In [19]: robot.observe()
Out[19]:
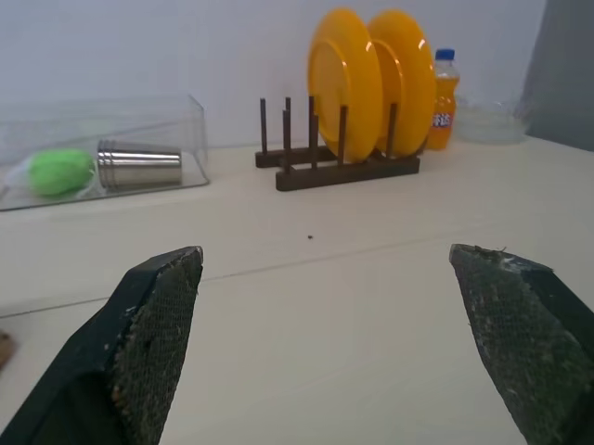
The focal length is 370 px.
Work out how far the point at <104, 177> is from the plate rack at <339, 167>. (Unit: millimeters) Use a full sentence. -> Taking depth into account, the point at <104, 177> and the plate rack at <339, 167> are 281mm apart.
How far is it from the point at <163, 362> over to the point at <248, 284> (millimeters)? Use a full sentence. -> The 3D distance between the point at <163, 362> and the point at <248, 284> comes to 201mm.
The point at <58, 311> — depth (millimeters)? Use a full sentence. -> Relative to the camera, the point at <58, 311> sits at a depth of 245mm.
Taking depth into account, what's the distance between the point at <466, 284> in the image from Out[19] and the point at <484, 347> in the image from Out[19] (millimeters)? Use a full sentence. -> distance from the point at <466, 284> in the image from Out[19] to the point at <484, 347> in the image from Out[19] is roughly 16mm
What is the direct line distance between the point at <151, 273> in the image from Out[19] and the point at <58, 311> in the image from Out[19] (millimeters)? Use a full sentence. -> The straight-line distance between the point at <151, 273> in the image from Out[19] and the point at <58, 311> in the image from Out[19] is 218mm.
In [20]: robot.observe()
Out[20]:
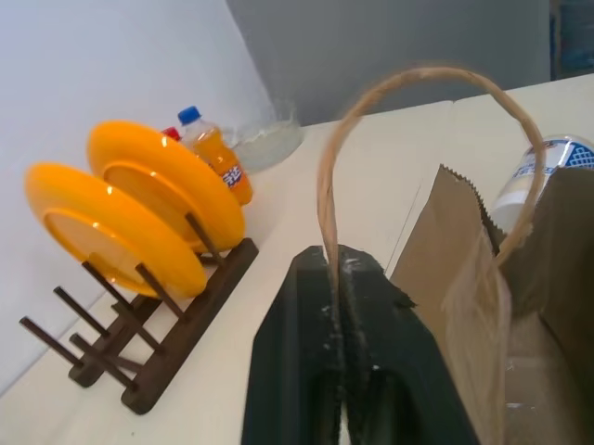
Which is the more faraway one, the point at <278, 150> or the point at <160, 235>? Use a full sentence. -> Of the point at <278, 150> and the point at <160, 235>, the more distant from the viewpoint is the point at <278, 150>.
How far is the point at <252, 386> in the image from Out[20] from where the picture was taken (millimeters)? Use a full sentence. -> The depth of the point at <252, 386> in the image from Out[20] is 61mm.
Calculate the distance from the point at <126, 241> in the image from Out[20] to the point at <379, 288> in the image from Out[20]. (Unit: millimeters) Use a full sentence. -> A string stretched from the point at <126, 241> in the image from Out[20] to the point at <379, 288> in the image from Out[20] would measure 271mm.
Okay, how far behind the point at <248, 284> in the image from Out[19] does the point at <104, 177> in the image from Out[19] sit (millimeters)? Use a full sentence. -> The point at <104, 177> in the image from Out[19] sits deeper in the scene than the point at <248, 284> in the image from Out[19], by 142mm.
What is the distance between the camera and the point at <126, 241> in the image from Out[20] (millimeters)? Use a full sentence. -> Measured from the camera, the point at <126, 241> in the image from Out[20] is 294mm away.
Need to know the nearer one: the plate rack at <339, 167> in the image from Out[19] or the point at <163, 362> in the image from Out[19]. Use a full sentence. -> In the comparison between the plate rack at <339, 167> in the image from Out[19] and the point at <163, 362> in the image from Out[19], the closer to the camera is the point at <163, 362> in the image from Out[19].
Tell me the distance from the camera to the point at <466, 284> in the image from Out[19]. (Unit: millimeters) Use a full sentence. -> Along the camera's viewing axis, the point at <466, 284> in the image from Out[19] is 94mm out.
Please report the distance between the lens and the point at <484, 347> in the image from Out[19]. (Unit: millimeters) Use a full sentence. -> The camera is separated from the point at <484, 347> in the image from Out[19] by 85mm.
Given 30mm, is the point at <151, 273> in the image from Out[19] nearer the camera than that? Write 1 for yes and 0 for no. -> 0
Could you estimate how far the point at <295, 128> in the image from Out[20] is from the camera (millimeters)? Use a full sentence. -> From where the picture was taken, the point at <295, 128> in the image from Out[20] is about 646mm away.
